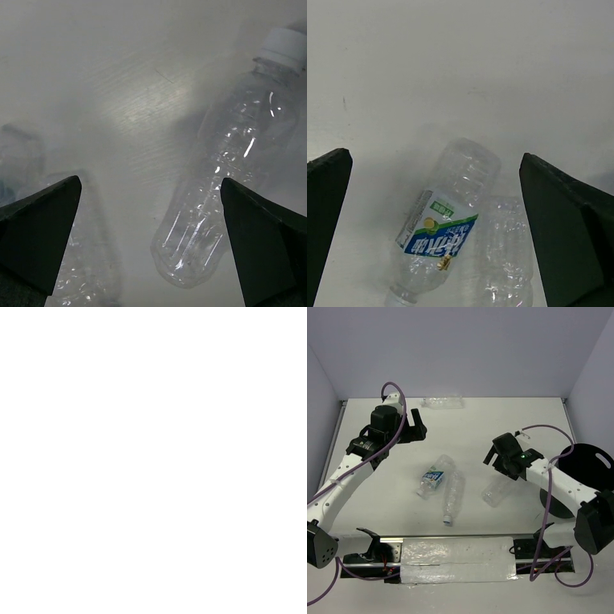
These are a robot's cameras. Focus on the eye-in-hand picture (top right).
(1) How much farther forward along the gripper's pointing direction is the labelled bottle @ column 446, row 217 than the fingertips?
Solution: 0.048 meters
